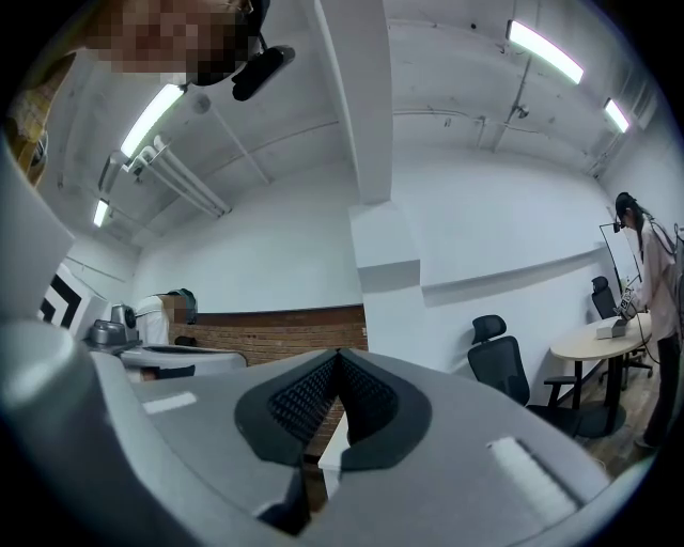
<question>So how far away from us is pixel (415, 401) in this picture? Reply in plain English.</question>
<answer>The estimated depth of pixel (415, 401) from the camera is 5 cm.</answer>
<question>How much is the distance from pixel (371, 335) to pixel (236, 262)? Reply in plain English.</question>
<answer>The direct distance between pixel (371, 335) and pixel (236, 262) works out to 153 cm.</answer>
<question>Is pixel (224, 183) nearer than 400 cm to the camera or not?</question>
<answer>yes</answer>
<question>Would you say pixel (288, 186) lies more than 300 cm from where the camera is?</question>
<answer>no</answer>
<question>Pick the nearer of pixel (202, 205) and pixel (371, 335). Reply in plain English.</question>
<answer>The nearer to the camera, of pixel (202, 205) and pixel (371, 335), is pixel (371, 335).</answer>
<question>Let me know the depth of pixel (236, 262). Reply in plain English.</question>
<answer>The depth of pixel (236, 262) is 156 cm.</answer>
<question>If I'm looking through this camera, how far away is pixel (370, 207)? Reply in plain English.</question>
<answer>In camera coordinates, pixel (370, 207) has a depth of 115 cm.</answer>
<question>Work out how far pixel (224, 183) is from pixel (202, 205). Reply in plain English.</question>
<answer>The 3D distance between pixel (224, 183) and pixel (202, 205) comes to 44 cm.</answer>
